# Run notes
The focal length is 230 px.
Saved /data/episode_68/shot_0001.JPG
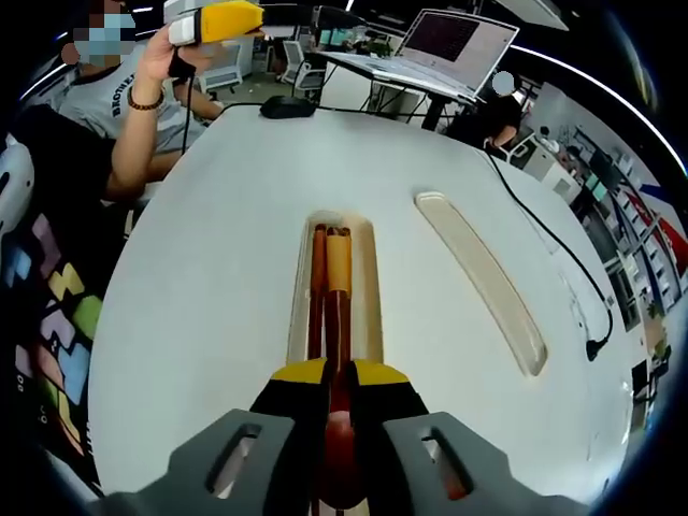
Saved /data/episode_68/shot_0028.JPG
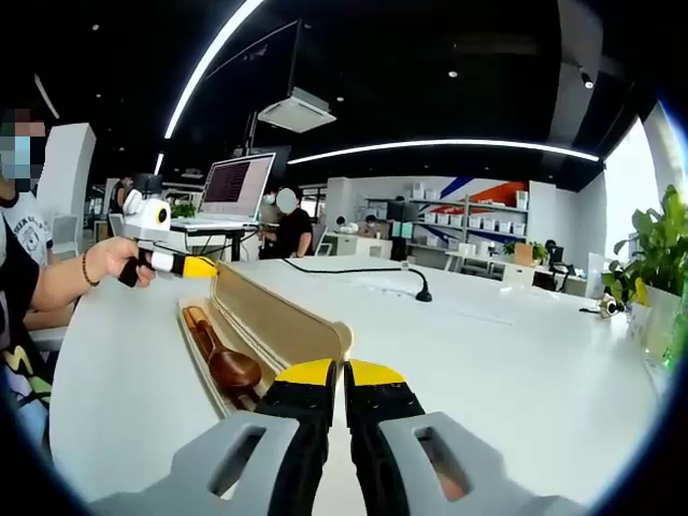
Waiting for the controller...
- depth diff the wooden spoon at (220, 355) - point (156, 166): -382.7 centimetres.
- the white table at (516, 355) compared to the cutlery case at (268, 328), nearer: The cutlery case.
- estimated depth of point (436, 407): 14.3 centimetres.
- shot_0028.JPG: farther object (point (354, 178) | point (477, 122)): Point (354, 178).
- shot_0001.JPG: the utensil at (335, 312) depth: 13.3 centimetres.
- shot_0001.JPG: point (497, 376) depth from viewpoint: 13.6 centimetres.
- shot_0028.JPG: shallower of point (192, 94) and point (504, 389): Point (504, 389).
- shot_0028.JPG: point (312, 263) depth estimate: 79.4 centimetres.
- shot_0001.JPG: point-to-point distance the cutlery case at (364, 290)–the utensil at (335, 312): 3.7 centimetres.
